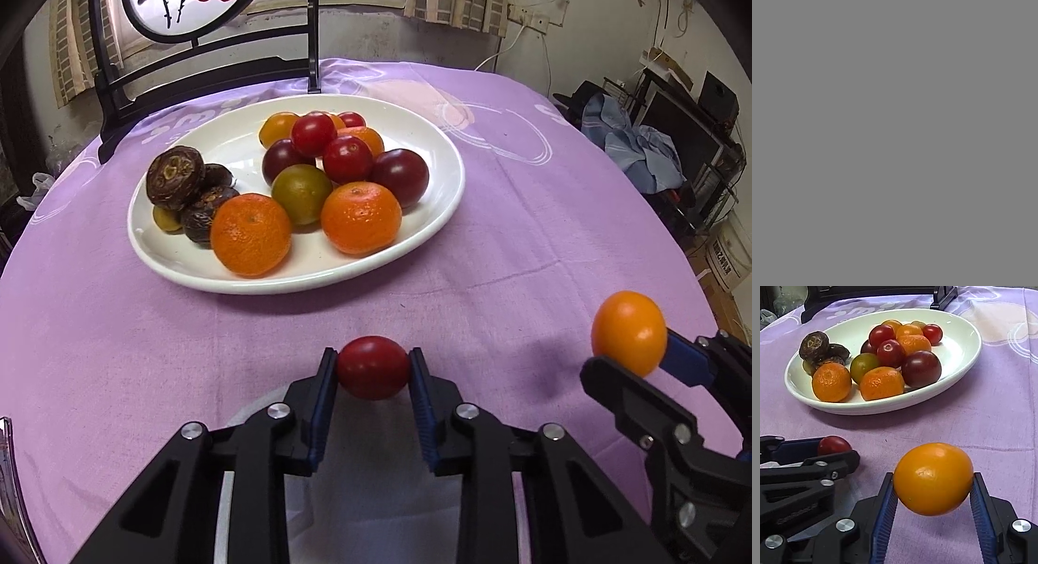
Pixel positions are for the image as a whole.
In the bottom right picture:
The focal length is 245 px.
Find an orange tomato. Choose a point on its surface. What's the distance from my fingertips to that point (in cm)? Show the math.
Where the fingertips would meet: at (936, 484), depth ≈ 12.9 cm
Orange tomato: at (931, 479), depth ≈ 10.1 cm
Ahead = object depth - fingertip depth = 10.1 - 12.9 = -2.8 cm
Right of the fingertips ≈ -0.2 cm
Down from the fingertips ≈ -1.1 cm
Straight-line distance = √(ahead² + right² + down²) = √((-2.8)² + (-0.2)² + (-1.1)²) = 3.0 cm
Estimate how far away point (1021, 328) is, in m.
0.349
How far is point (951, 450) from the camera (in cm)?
11.0
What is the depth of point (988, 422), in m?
0.229
